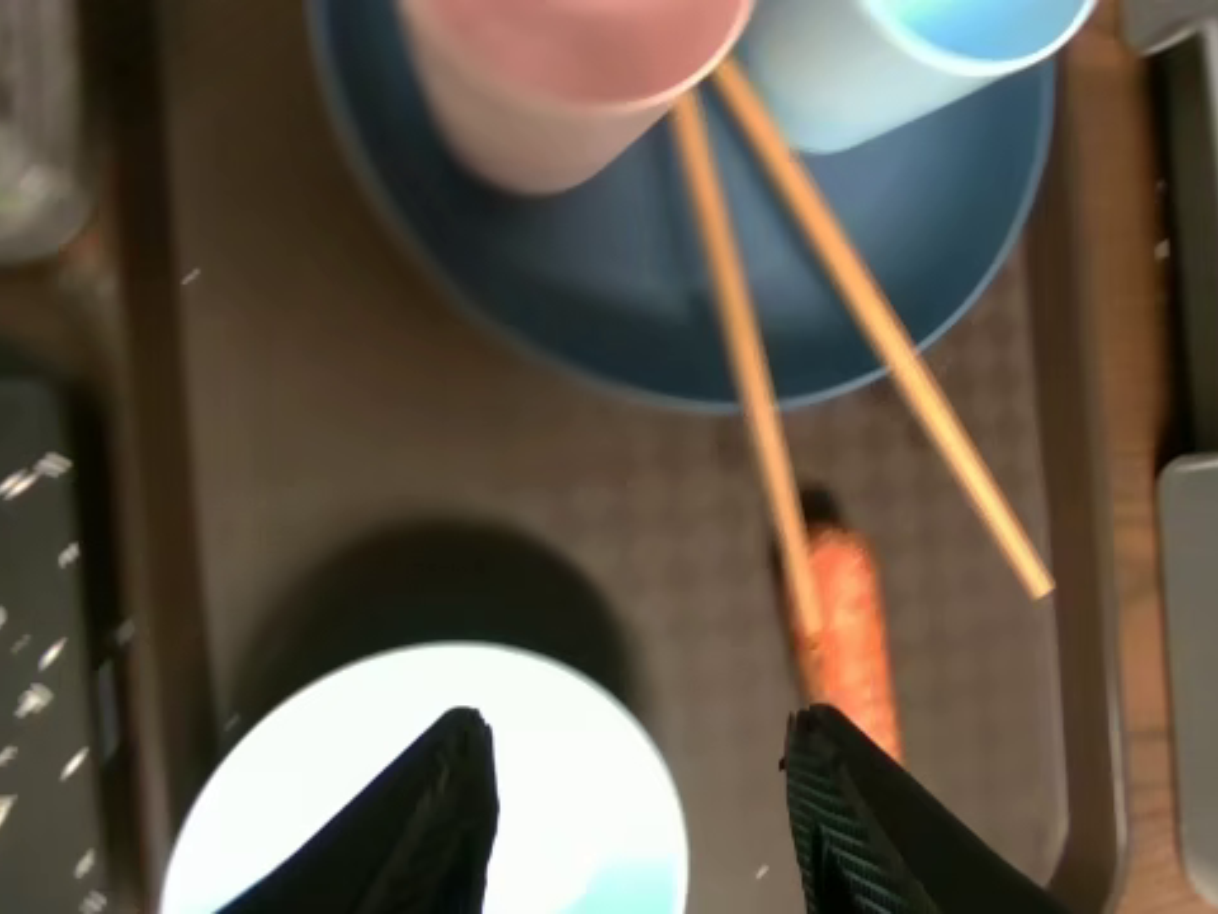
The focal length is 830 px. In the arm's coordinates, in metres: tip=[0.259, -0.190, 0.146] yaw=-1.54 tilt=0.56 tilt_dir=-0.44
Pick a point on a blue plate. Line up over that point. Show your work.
Blue plate: pixel (572, 265)
Going straight down, the gripper lands at: (488, 588)
Error right in the picture: about 0.023 m
Error up in the picture: about 0.096 m
Picture right, in the arm's axes = (cos(yaw), sin(yaw)) = (cos(-1.54), sin(-1.54)) = (0.031, -1.000)
Picture up, in the arm's axes = (-sin(yaw), cos(yaw)) = (1.000, 0.031)
Move = error right * picture right + error up * picture up = 0.023 * (0.031, -1.000) + 0.096 * (1.000, 0.031) = (0.097, -0.020) m
Goal = tip + move = (0.259, -0.190) + (0.097, -0.020) = (0.356, -0.210) m
Length of the move = sqrt(0.097^2 + (-0.020)^2) = 0.099 m
Lined up to begin with (within 0.02 m)? 0.099 >= 0.02, so no
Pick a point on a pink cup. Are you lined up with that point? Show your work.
Pink cup: pixel (551, 74)
Going straight down, the gripper lands at: (488, 588)
Error right in the picture: about 0.001 m
Error up in the picture: about 0.112 m
Picture right, in the arm's axes = (cos(yaw), sin(yaw)) = (cos(-1.54), sin(-1.54)) = (0.031, -1.000)
Picture up, in the arm's axes = (-sin(yaw), cos(yaw)) = (1.000, 0.031)
Move = error right * picture right + error up * picture up = 0.001 * (0.031, -1.000) + 0.112 * (1.000, 0.031) = (0.112, 0.002) m
Goal = tip + move = (0.259, -0.190) + (0.112, 0.002) = (0.371, -0.188) m
Length of the move = sqrt(0.112^2 + 0.002^2) = 0.112 m
Lined up (within 0.02 m)? 0.112 >= 0.02, so no
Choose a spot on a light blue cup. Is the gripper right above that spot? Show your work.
Light blue cup: pixel (861, 64)
Going straight down, the gripper lands at: (488, 588)
Error right in the picture: about 0.078 m
Error up in the picture: about 0.132 m
Picture right, in the arm's axes = (cos(yaw), sin(yaw)) = (cos(-1.54), sin(-1.54)) = (0.031, -1.000)
Picture up, in the arm's axes = (-sin(yaw), cos(yaw)) = (1.000, 0.031)
Move = error right * picture right + error up * picture up = 0.078 * (0.031, -1.000) + 0.132 * (1.000, 0.031) = (0.134, -0.074) m
Goal = tip + move = (0.259, -0.190) + (0.134, -0.074) = (0.393, -0.264) m
Length of the move = sqrt(0.134^2 + (-0.074)^2) = 0.153 m
Lined up (within 0.02 m)? 0.153 >= 0.02, so no
